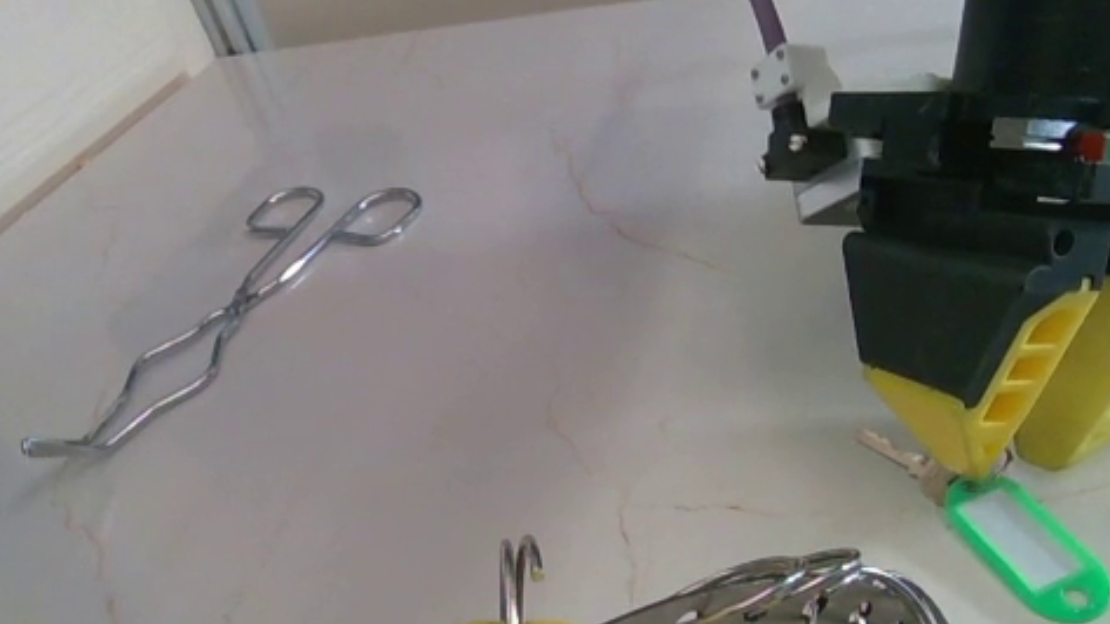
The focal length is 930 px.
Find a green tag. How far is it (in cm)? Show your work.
Location: (1010, 531)
Edge pixels: (962, 482), (1096, 616)
Span in pixels = sqrt((1096 - 962)^2 + (616 - 482)^2) = 190 px
True span ≈ 4.7 cm
Depth = focal length * true span / span in pixels = 930 * 4.7 / 190 = 23.0 cm
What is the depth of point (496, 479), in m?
0.32
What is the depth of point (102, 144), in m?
0.72
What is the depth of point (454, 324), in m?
0.40
